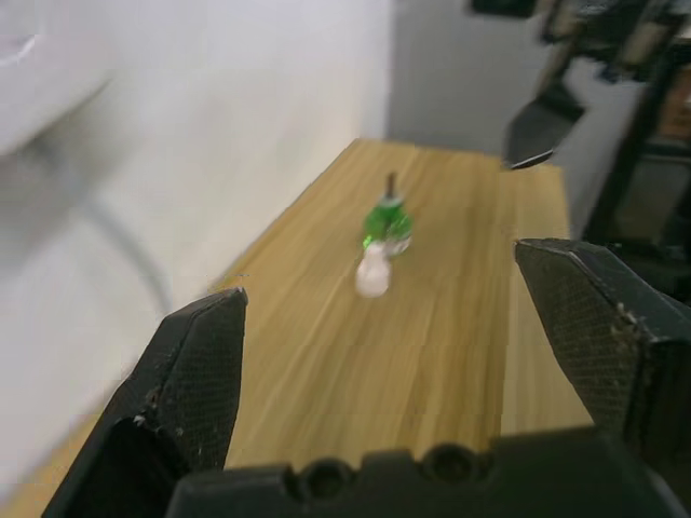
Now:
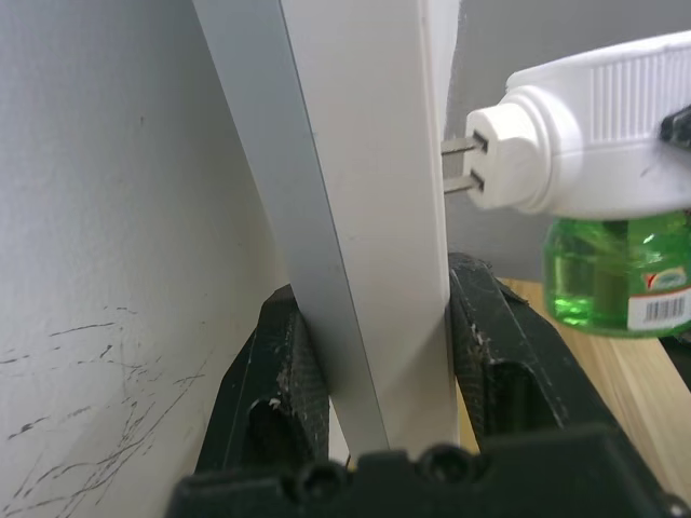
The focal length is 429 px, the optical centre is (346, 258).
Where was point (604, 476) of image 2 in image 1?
on the gripper
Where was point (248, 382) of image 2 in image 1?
on the gripper
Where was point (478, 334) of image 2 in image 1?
on the gripper
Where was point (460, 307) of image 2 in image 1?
on the gripper
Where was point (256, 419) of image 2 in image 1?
on the gripper
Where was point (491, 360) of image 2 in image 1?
on the gripper
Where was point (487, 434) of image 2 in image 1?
on the gripper
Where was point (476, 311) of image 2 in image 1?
on the gripper
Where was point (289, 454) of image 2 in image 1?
on the gripper
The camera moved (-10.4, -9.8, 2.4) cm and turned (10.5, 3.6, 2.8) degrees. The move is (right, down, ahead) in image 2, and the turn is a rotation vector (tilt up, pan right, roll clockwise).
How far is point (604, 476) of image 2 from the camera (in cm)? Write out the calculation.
In image 1: it moves with the camera, so can't triangulate
Depth ≈ 5.2 cm
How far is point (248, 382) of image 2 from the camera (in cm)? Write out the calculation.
In image 1: it moves with the camera, so can't triangulate
Depth ≈ 6.6 cm
